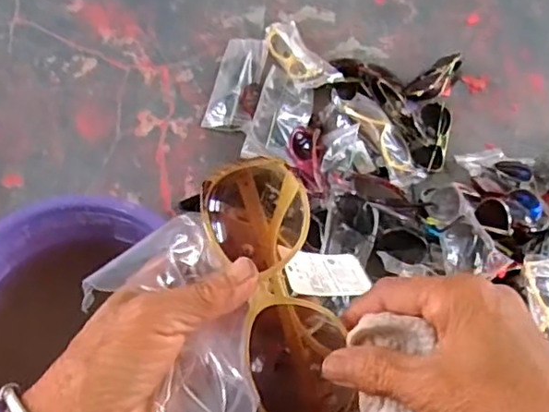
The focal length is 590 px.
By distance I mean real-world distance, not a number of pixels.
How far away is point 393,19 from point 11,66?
0.68 metres

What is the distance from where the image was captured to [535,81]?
101.7cm

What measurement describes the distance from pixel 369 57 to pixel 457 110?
0.18m

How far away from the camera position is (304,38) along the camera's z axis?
3.435 ft

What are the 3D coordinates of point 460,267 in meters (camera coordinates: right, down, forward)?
(0.240, 0.079, 0.752)

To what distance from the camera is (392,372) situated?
0.25 meters

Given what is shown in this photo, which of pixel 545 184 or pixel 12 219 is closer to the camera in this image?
pixel 12 219

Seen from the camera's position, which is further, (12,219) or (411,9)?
(411,9)

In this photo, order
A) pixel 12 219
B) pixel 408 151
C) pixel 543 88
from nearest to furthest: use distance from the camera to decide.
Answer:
pixel 12 219 < pixel 408 151 < pixel 543 88

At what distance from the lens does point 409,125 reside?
0.91 metres

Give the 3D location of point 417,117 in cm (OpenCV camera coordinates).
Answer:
(23.1, -14.2, 94.1)

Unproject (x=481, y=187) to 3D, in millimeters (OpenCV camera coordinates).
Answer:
(299, -27, 842)

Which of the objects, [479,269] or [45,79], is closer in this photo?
[479,269]

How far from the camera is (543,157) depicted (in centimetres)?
90.4

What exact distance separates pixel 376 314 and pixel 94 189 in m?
0.67

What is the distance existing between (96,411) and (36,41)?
0.93 metres

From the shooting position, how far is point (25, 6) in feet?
3.54

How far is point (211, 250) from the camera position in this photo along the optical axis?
296 millimetres

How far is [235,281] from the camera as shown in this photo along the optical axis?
0.911ft

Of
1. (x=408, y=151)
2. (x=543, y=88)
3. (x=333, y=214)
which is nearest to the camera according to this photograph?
(x=333, y=214)

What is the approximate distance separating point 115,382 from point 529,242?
2.143 ft

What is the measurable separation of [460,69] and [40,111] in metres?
0.71

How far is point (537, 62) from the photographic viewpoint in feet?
3.40
